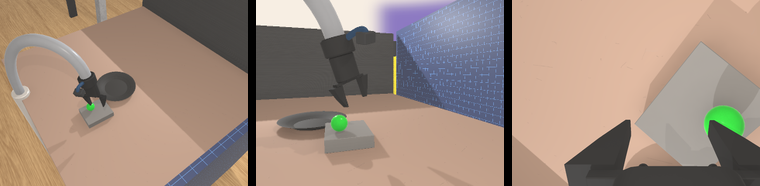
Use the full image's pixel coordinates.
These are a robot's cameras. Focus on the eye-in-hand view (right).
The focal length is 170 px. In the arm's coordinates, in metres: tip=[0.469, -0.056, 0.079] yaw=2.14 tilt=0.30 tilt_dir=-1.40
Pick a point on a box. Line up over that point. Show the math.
Box: at (695, 100)
Going straight down, the gripper lands at: (681, 105)
Gap right in the picture: about 0.017 m
Gap up in the picture: about 0.007 m
Picture right, in the arm's axes = (cos(yaw), sin(yaw)) = (cos(2.14), sin(2.14)) = (-0.539, 0.842)
Picture up, in the arm's axes = (-sin(yaw), cos(yaw)) = (-0.842, -0.539)
Move = gap right * picture right + gap up * picture up = 0.017 * (-0.539, 0.842) + 0.007 * (-0.842, -0.539) = (-0.015, 0.011) m
Goal = tip + move = (0.469, -0.056) + (-0.015, 0.011) = (0.454, -0.045) m
Length of the move = sqrt((-0.015)^2 + 0.011^2) = 0.019 m
Already lined up (within 0.02 m)? 0.019 < 0.02, so yes
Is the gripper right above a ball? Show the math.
Ball: at (726, 118)
Going straight down, the gripper lands at: (681, 105)
Gap right in the picture: about 0.047 m
Gap up in the picture: about 0.002 m
Picture right, in the arm's axes = (cos(yaw), sin(yaw)) = (cos(2.14), sin(2.14)) = (-0.539, 0.842)
Picture up, in the arm's axes = (-sin(yaw), cos(yaw)) = (-0.842, -0.539)
Move = gap right * picture right + gap up * picture up = 0.047 * (-0.539, 0.842) + 0.002 * (-0.842, -0.539) = (-0.027, 0.038) m
Goal = tip + move = (0.469, -0.056) + (-0.027, 0.038) = (0.442, -0.018) m
Length of the move = sqrt((-0.027)^2 + 0.038^2) = 0.047 m
Lined up (within 0.02 m)? 0.047 >= 0.02, so no
